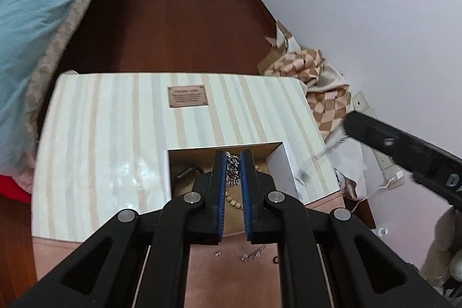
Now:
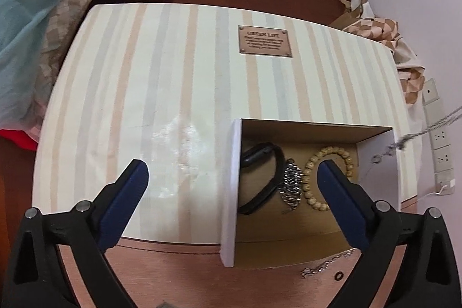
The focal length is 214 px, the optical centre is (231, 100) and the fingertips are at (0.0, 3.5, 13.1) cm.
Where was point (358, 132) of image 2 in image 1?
[259, 149]
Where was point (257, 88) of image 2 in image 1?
[183, 130]
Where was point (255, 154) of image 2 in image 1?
[183, 172]
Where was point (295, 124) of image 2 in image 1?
[208, 149]
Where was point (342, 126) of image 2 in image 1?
[243, 147]
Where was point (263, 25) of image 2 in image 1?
[185, 83]
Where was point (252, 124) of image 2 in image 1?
[177, 153]
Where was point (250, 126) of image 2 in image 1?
[177, 154]
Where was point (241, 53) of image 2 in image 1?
[171, 107]
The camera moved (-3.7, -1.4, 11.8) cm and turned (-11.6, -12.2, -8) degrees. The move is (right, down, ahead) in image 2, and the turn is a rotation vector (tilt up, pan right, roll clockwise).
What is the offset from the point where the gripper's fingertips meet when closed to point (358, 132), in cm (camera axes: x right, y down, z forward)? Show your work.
Same point in image 1: (259, 149)
Lens distortion: too large to triangulate
Depth by eye: about 19.7 cm
Right of the camera: about 13.5 cm
Down from the camera: about 3.5 cm
Offset = (right, down, depth) - fingertips = (13.5, 3.5, 19.7) - (0.0, 3.5, 13.1) = (13.5, 0.0, 6.6) cm
Between the fingers? no
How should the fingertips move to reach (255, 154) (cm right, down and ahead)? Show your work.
Same point in image 1: (183, 172)
Lens distortion: too large to triangulate
Depth by eye: about 19.5 cm
Right of the camera: about 2.2 cm
Down from the camera: about 5.1 cm
Offset = (right, down, depth) - fingertips = (2.2, 5.1, 19.5) - (0.0, 3.5, 13.1) = (2.2, 1.6, 6.4) cm
Between the fingers? no
